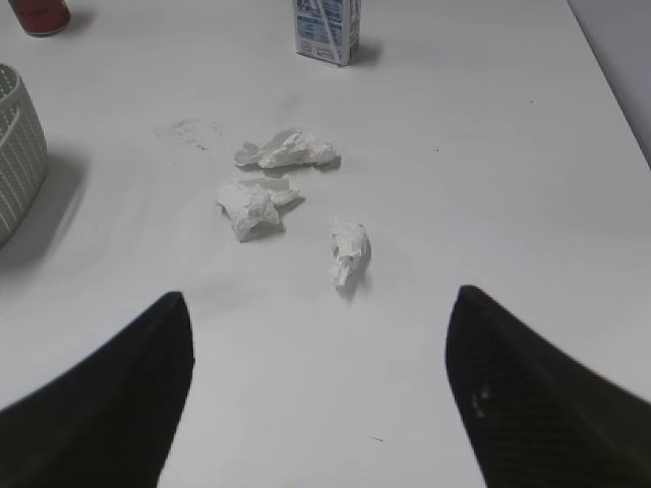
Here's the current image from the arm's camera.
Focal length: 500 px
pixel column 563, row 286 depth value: 38 cm
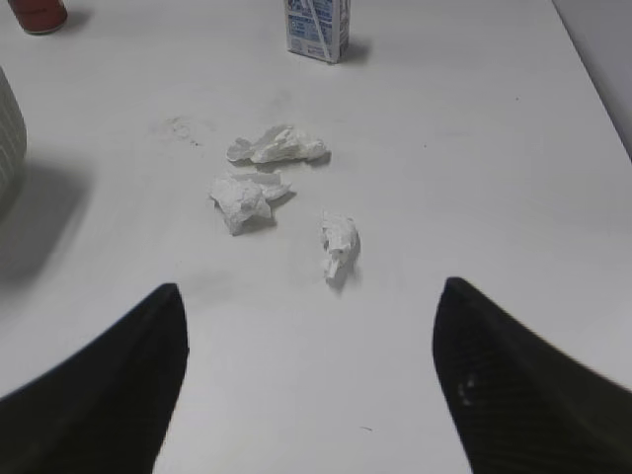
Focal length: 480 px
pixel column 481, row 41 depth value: 56 cm
